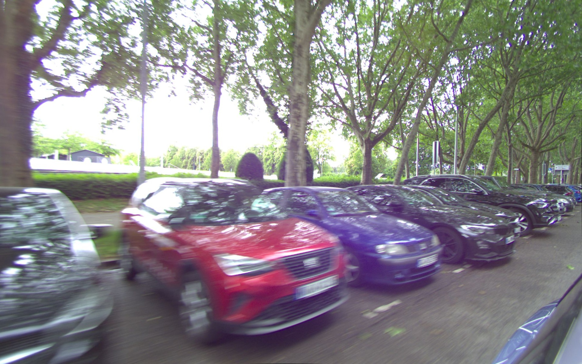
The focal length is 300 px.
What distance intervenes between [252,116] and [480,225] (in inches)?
863

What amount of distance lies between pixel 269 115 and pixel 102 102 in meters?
8.97

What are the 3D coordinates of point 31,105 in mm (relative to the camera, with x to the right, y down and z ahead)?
(-8985, -2458, 10560)

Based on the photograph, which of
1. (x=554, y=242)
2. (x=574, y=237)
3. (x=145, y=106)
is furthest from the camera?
(x=145, y=106)

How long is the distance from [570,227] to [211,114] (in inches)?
600

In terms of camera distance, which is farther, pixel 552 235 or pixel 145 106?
pixel 145 106

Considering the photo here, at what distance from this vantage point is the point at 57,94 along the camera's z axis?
37.6 ft

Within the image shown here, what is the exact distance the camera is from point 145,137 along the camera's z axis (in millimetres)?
13353

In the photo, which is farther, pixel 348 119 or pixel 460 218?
pixel 348 119

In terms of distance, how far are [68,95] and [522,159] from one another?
67238mm

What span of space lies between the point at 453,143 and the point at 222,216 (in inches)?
1604

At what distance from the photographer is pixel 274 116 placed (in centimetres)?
1944

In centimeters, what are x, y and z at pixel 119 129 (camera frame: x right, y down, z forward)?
(-958, -269, 1722)

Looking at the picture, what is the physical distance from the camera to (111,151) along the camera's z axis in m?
58.3

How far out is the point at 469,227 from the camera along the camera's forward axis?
532 cm

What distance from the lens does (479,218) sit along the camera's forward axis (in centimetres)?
544

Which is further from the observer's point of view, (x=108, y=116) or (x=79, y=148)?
(x=79, y=148)

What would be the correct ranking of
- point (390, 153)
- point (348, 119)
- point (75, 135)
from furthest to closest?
point (390, 153) → point (75, 135) → point (348, 119)

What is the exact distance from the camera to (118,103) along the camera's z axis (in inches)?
663

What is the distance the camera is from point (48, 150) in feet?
210

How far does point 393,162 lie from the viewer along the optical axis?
72.3 metres

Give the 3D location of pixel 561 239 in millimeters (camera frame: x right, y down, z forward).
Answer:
(7086, 1513, 7767)

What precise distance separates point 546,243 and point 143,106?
14.6 m
